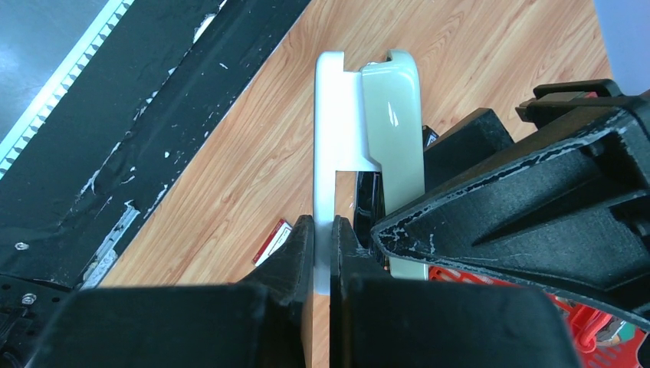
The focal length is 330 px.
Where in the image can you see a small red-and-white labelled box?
(273, 240)

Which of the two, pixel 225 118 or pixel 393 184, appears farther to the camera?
pixel 225 118

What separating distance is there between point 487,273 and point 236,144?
29.7 centimetres

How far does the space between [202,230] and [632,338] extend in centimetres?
70.6

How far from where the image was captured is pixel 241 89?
0.343m

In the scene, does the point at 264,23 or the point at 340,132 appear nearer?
the point at 340,132

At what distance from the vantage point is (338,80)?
0.382 ft

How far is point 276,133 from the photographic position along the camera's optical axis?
1.242 ft

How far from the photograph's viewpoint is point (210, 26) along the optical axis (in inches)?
12.12

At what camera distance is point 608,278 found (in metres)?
0.110

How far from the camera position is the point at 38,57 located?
0.262 metres

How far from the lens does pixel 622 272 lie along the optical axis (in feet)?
0.356

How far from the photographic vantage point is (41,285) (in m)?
0.319

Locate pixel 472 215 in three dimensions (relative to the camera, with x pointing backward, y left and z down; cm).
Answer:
(-11.5, -5.3, 1.1)

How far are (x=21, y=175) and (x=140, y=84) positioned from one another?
0.415ft

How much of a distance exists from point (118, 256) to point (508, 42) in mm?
596

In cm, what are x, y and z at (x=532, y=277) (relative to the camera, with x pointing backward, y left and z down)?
(-11.4, -7.4, 3.3)

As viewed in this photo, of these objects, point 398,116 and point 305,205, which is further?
point 305,205
